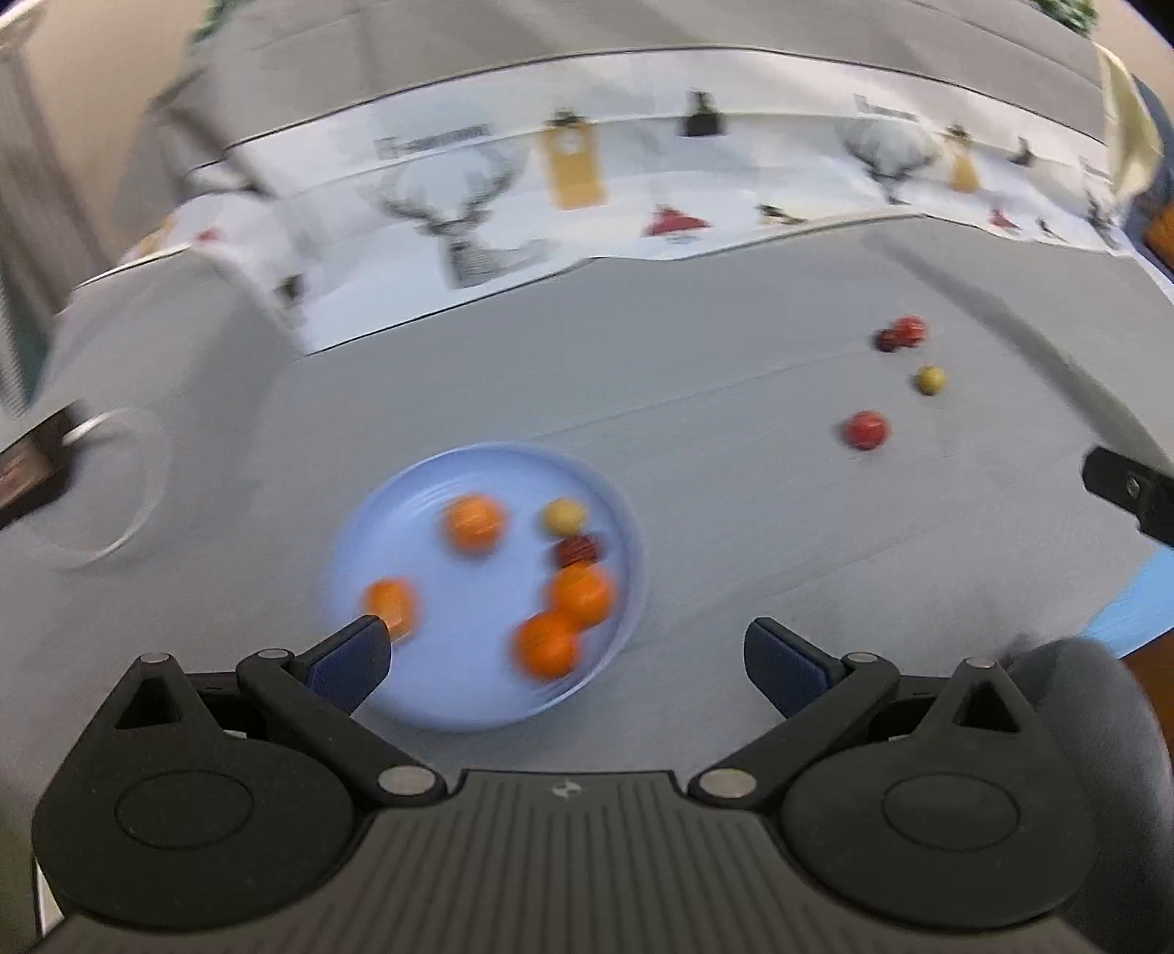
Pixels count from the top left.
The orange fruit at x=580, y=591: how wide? 3.7 cm.
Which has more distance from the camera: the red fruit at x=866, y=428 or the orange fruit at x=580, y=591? The red fruit.
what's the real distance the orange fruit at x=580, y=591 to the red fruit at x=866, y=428 24.8 cm.
